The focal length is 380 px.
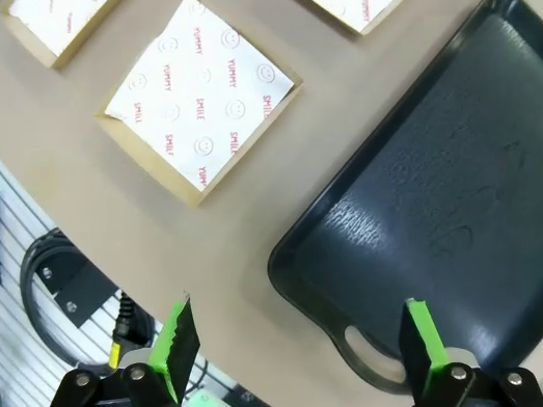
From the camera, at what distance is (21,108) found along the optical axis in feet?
1.115

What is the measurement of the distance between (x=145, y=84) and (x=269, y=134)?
124mm

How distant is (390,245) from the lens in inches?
12.98

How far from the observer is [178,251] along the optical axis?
0.341m

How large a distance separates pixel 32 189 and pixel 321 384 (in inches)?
14.10

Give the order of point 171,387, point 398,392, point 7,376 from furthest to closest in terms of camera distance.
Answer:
point 7,376 → point 398,392 → point 171,387

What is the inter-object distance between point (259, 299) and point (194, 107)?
185 millimetres

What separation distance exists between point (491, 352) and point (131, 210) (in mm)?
398

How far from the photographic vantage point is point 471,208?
32.5 cm

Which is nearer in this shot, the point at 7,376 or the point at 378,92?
the point at 378,92

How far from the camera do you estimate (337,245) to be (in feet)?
1.087

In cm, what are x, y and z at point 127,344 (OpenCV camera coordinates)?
(-19.5, 18.6, 45.5)

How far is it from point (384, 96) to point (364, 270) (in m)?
0.161

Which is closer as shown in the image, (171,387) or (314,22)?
(171,387)

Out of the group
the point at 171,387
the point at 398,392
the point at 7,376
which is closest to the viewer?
the point at 171,387

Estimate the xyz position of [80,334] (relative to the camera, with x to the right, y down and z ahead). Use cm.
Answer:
(-29.5, 19.8, 50.3)

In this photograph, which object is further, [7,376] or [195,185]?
[7,376]

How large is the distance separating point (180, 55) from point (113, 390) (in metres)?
0.295

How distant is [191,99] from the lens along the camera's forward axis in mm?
329

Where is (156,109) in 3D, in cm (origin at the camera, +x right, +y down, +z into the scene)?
(-10.7, -8.7, 33.2)

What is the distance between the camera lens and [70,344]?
50.7cm

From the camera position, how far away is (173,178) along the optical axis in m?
0.328

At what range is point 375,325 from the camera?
0.335m
